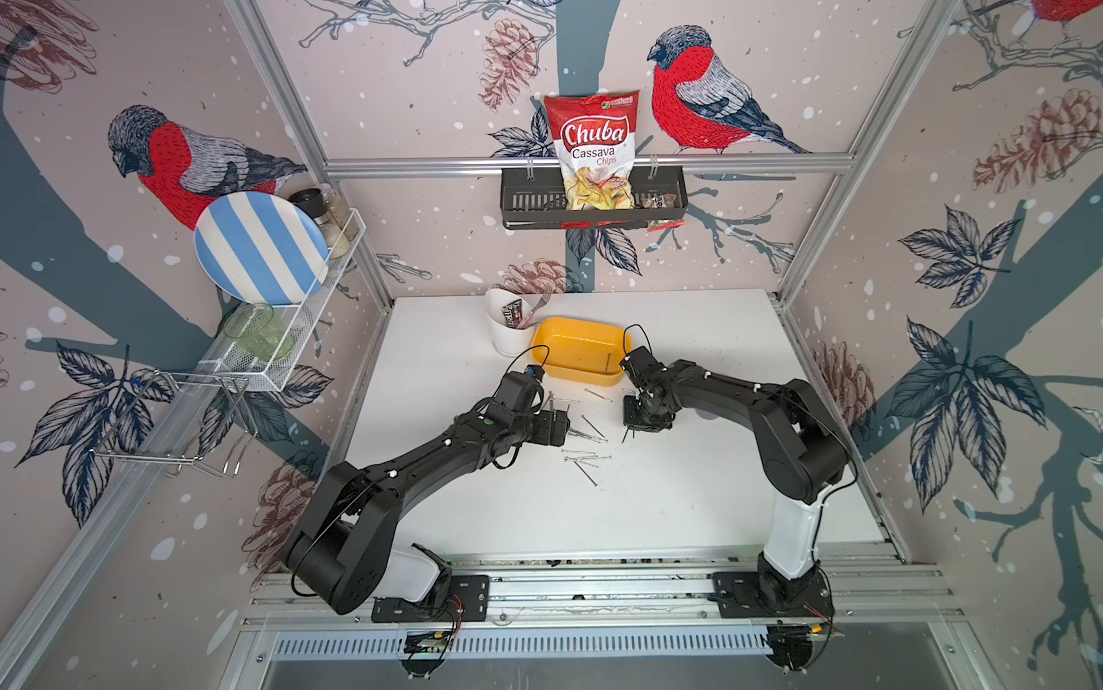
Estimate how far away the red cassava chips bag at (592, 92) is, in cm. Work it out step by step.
Actual size ≈ 18.3 cm
Opposite edges: (544, 95), (639, 89)
Size in the image = sqrt((639 - 544)^2 + (95 - 89)^2) = 95 px
Focal length ≈ 420 px
Depth = focal length * actual size / size in the image = 420 * 18.3 / 95 = 80.9 cm
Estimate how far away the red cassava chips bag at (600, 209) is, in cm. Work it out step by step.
Actual size ≈ 14.6 cm
Opposite edges: (566, 209), (634, 209)
Size in the image = 634 - 566 = 68 px
Depth = focal length * actual size / size in the image = 420 * 14.6 / 68 = 90.2 cm
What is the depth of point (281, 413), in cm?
84.5
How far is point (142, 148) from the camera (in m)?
0.580
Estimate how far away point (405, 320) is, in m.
1.218
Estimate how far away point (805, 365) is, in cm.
110.8
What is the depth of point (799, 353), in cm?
112.9
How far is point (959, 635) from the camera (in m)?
0.721
